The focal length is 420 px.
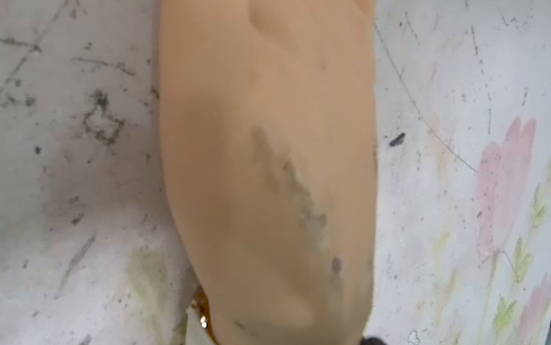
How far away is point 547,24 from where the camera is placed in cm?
33.2

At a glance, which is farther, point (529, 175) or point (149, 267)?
point (529, 175)

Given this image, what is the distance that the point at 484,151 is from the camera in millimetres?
300

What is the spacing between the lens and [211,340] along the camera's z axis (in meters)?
0.118

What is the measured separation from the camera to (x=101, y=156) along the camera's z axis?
0.103 m

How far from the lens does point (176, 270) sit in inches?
5.21

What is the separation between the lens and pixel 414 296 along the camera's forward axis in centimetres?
27.1

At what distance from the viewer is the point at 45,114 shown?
0.089 m

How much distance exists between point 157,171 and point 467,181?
0.227 meters

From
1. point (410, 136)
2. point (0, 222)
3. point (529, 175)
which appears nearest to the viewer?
point (0, 222)

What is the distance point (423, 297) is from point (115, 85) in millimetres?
235

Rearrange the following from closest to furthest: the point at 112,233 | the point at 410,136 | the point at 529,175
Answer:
the point at 112,233
the point at 410,136
the point at 529,175

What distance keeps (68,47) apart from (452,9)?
0.195 m

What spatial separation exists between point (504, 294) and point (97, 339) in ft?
1.219

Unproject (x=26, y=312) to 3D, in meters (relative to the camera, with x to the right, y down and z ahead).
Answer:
(-0.062, 0.033, 0.098)

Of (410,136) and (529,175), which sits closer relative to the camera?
(410,136)

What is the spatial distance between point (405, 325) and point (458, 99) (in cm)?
12.2

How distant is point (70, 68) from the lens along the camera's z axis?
91 mm

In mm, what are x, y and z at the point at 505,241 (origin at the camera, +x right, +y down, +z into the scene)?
(168, 46, 376)

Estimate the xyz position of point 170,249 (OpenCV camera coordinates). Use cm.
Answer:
(-3.3, 2.2, 12.8)

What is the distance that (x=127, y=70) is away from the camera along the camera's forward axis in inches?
4.03

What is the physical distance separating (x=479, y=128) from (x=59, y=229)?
25.6 centimetres
